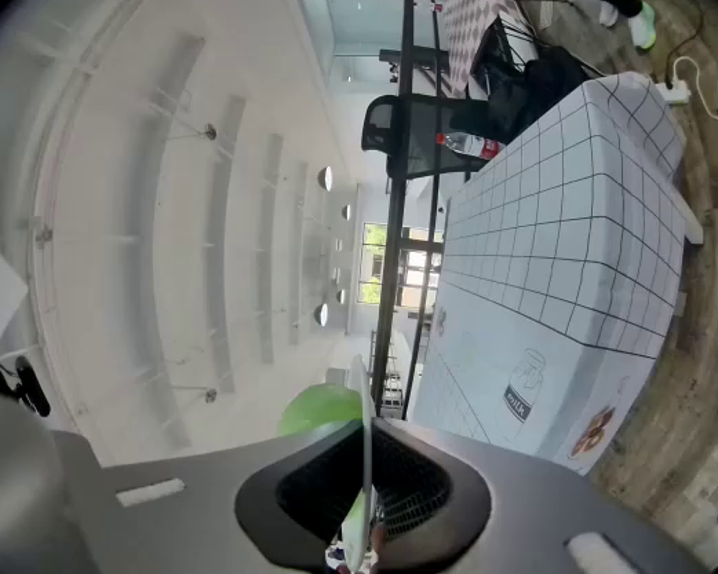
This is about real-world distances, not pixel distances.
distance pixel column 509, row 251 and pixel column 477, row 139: about 15.0 inches
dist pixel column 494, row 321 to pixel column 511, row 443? about 11.2 inches
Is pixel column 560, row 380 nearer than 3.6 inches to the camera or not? no
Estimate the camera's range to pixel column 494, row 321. about 17.7 inches
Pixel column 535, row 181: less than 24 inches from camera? yes
